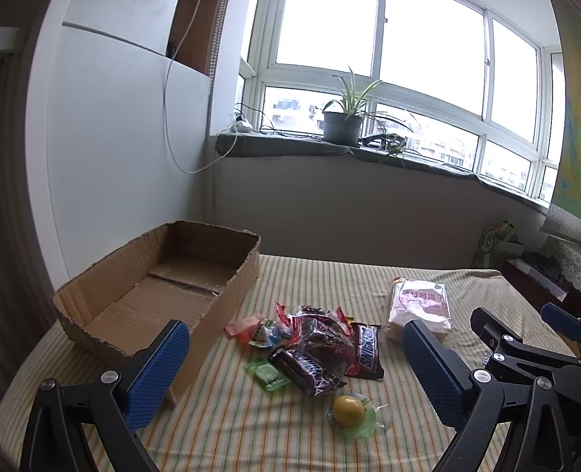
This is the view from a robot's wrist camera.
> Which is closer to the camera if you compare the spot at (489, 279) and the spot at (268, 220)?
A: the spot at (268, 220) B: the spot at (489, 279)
B
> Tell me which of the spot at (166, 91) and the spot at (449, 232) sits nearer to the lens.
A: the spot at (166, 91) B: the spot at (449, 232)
A
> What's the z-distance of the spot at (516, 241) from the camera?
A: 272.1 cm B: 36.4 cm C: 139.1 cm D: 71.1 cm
D
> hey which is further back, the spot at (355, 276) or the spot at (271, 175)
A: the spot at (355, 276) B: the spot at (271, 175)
B
